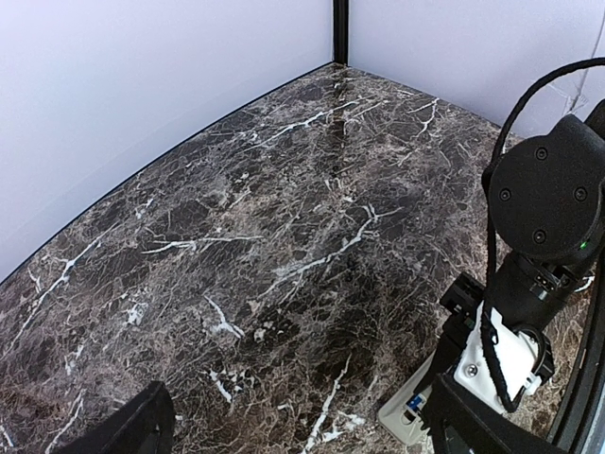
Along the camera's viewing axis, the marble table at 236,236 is 42.2 centimeters out.
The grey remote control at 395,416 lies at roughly 25.0 centimeters from the camera.
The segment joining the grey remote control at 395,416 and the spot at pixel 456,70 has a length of 71.7 centimeters.
